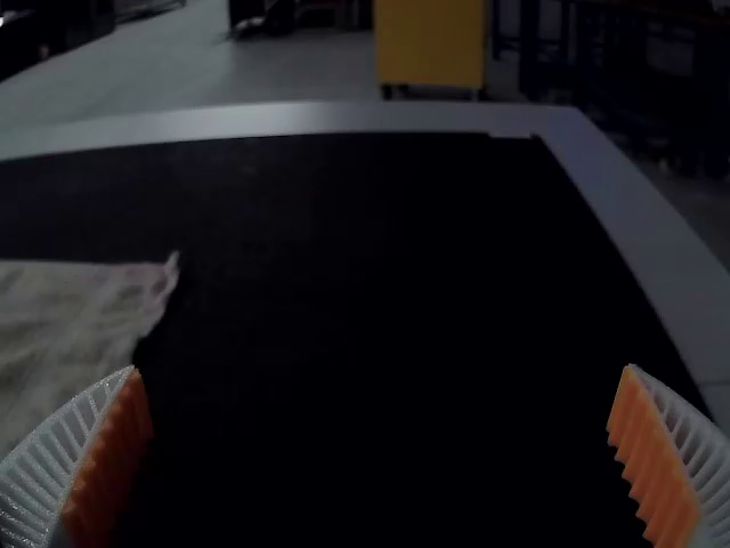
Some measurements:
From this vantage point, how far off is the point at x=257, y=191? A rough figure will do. 27 in
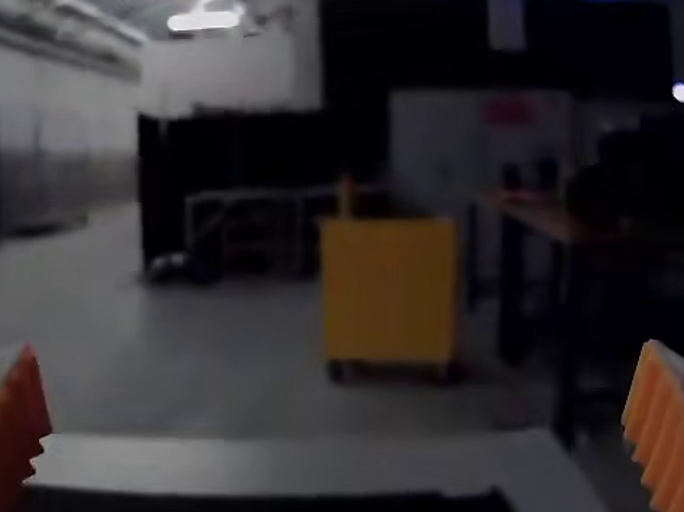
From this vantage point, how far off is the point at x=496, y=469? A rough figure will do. 44 in
